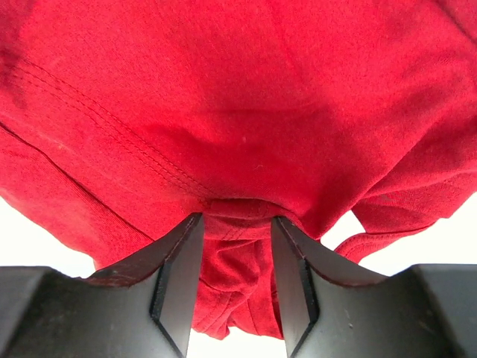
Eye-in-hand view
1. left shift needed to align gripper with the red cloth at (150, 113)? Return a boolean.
True
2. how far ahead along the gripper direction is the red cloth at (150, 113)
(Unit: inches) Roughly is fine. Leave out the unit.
1
